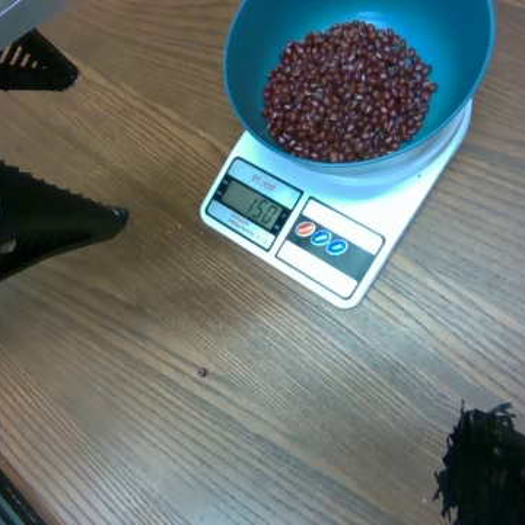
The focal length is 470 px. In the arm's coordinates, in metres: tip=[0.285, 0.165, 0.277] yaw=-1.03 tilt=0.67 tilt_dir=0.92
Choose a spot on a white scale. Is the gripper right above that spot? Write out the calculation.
White scale: at (318, 220)
Going straight down, the gripper lands at: (332, 373)
Error right in the picture ~ -0.005 m
Error up in the picture ~ 0.116 m
Picture right, in the arm's axes = (cos(yaw), sin(yaw)) = (cos(-1.03), sin(-1.03)) = (0.515, -0.857)
Picture up, in the arm's axes = (-sin(yaw), cos(yaw)) = (0.857, 0.515)
Move = error right * picture right + error up * picture up = -0.005 * (0.515, -0.857) + 0.116 * (0.857, 0.515) = (0.097, 0.064) m
New position = tip + move = (0.285, 0.165) + (0.097, 0.064) = (0.382, 0.229) m
Distance to move = sqrt(0.097**2 + 0.064**2) = 0.116 m
Lined up (within 0.02 m)? 0.116 >= 0.02, so no
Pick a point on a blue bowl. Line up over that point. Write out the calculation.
Blue bowl: at (444, 26)
Going straight down, the gripper lands at: (332, 373)
Error right in the picture ~ 0.089 m
Error up in the picture ~ 0.236 m
Picture right, in the arm's axes = (cos(yaw), sin(yaw)) = (cos(-1.03), sin(-1.03)) = (0.515, -0.857)
Picture up, in the arm's axes = (-sin(yaw), cos(yaw)) = (0.857, 0.515)
Move = error right * picture right + error up * picture up = 0.089 * (0.515, -0.857) + 0.236 * (0.857, 0.515) = (0.248, 0.045) m
New position = tip + move = (0.285, 0.165) + (0.248, 0.045) = (0.533, 0.210) m
Distance to move = sqrt(0.248**2 + 0.045**2) = 0.252 m
Lined up before moving (within 0.02 m)? 0.252 >= 0.02, so no
